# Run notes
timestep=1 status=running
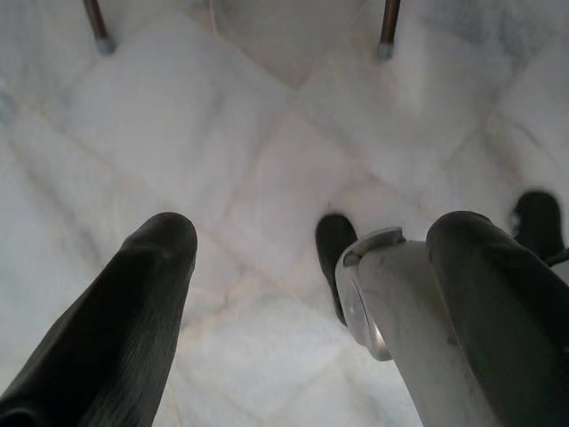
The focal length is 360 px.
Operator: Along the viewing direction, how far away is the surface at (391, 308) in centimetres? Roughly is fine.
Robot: About 19 cm
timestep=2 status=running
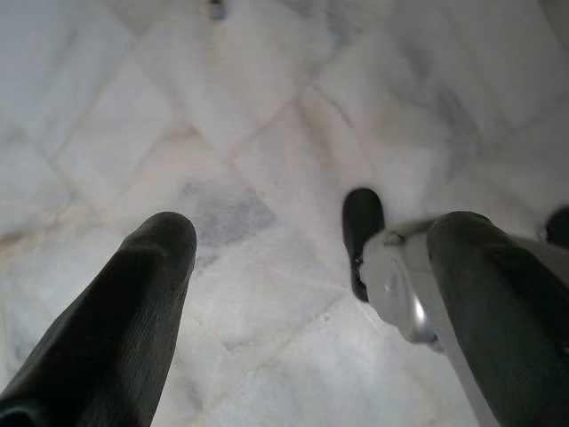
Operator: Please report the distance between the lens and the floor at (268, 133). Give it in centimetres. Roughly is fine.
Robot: About 61 cm
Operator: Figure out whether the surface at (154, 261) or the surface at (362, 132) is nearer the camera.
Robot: The surface at (154, 261)
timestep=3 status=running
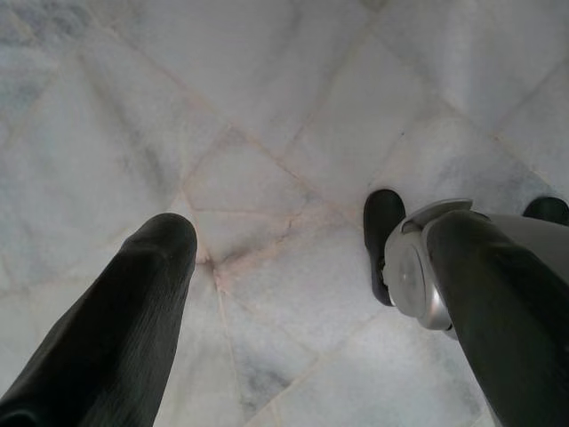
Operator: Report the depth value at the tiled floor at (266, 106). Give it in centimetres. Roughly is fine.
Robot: About 58 cm
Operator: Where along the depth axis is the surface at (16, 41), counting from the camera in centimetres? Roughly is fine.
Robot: About 61 cm
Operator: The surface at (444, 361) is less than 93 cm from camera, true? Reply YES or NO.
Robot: YES
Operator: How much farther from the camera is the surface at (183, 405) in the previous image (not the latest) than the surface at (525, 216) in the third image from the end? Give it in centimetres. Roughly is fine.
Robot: 9 cm
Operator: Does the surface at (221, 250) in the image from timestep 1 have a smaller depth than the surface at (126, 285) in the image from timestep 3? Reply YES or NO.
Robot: NO
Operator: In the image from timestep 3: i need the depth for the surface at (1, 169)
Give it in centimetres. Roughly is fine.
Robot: About 63 cm
